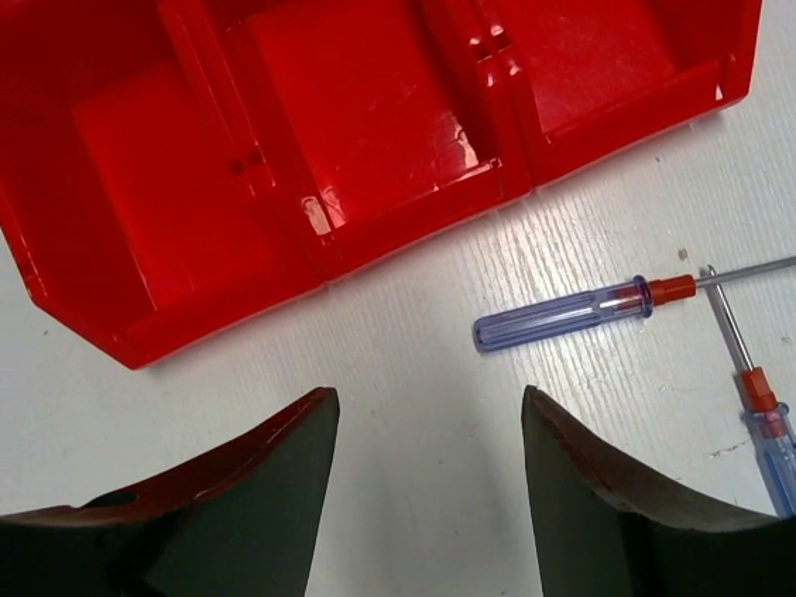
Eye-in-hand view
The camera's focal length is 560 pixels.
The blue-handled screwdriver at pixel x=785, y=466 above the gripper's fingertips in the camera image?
no
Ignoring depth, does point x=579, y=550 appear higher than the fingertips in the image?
no
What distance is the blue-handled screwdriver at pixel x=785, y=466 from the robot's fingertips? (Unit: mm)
241 millimeters
